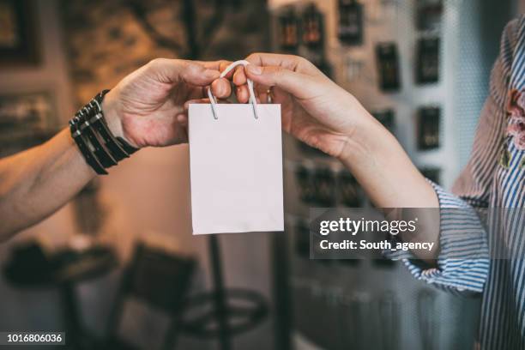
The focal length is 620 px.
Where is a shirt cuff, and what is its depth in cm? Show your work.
Location: (455, 248)
Edge pixels: (454, 290), (458, 197)
Apparent size = √((458 − 454)² + (290 − 197)²) = 93 px
Physical size ≈ 11.4 cm
Depth = focal length × physical size ÷ apparent size = 620 × 11.4 ÷ 93 = 76.0 cm
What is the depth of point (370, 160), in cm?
74.3
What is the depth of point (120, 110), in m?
0.735
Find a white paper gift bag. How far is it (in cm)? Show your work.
Location: (236, 167)
Edge pixels: (232, 104), (238, 231)
Apparent size = √((238 − 232)² + (231 − 104)²) = 127 px
Physical size ≈ 13.3 cm
Depth = focal length × physical size ÷ apparent size = 620 × 13.3 ÷ 127 = 64.9 cm
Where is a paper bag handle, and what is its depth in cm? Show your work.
Location: (250, 89)
Edge pixels: (218, 118), (248, 62)
Apparent size = √((248 − 218)² + (118 − 62)²) = 64 px
Physical size ≈ 6.7 cm
Depth = focal length × physical size ÷ apparent size = 620 × 6.7 ÷ 64 = 64.9 cm
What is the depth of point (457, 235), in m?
0.756
